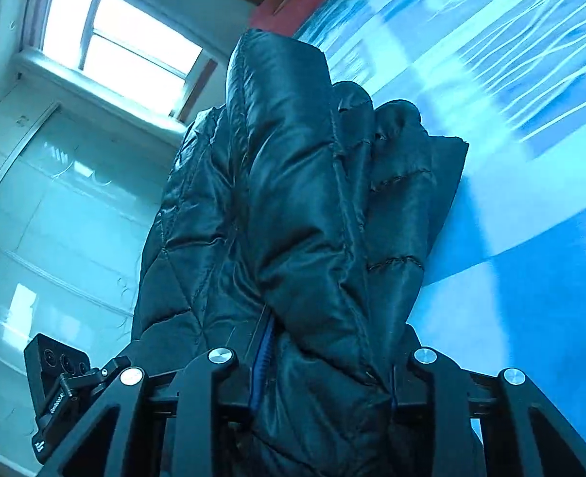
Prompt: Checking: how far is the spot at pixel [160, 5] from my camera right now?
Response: Roughly 128.7 cm.

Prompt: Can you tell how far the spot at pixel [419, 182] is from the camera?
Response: Around 12.6 cm.

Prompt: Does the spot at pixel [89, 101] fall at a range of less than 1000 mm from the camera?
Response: no

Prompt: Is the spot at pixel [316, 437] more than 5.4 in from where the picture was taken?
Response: no

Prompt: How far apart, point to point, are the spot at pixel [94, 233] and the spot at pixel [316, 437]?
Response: Best guess: 245.1 cm.

